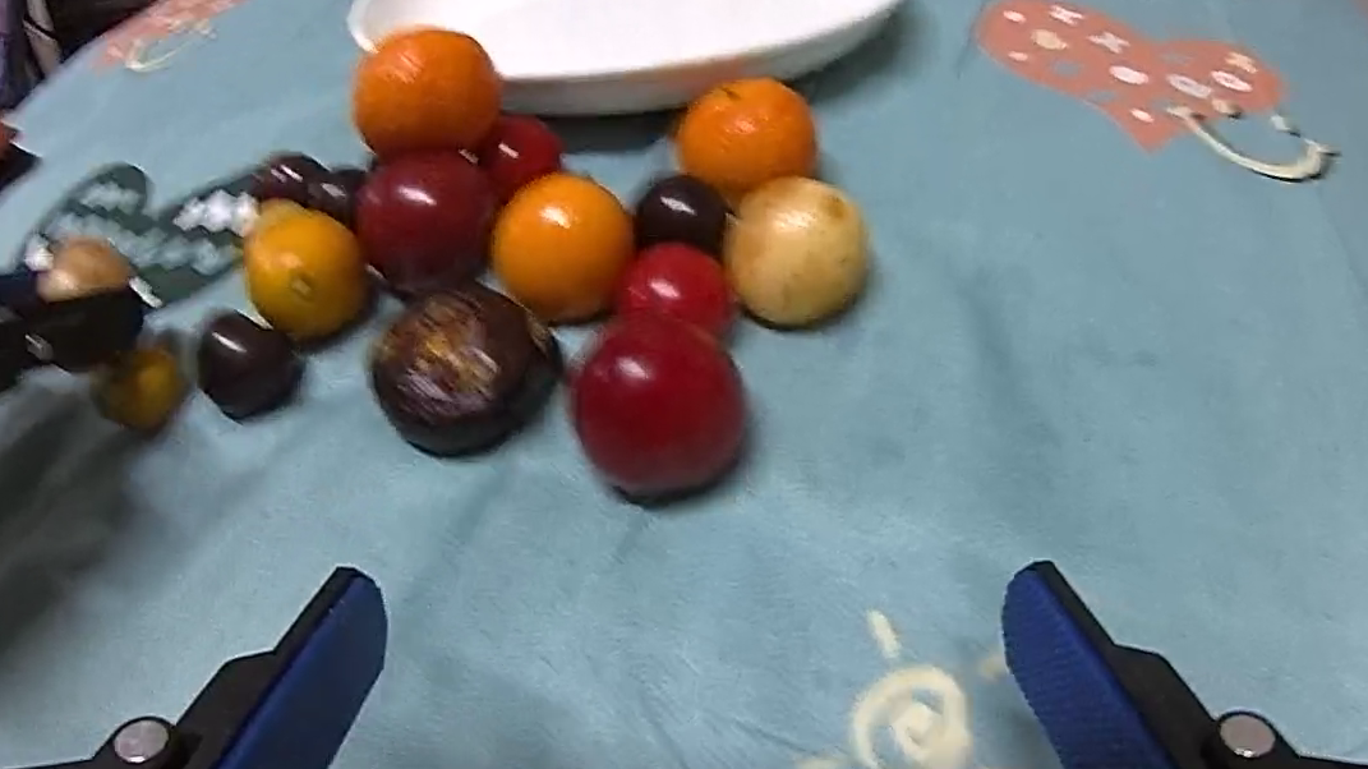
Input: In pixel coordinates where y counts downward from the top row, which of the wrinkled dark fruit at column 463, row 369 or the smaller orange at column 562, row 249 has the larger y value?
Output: the wrinkled dark fruit
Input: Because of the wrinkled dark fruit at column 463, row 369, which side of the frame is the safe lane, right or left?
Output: right
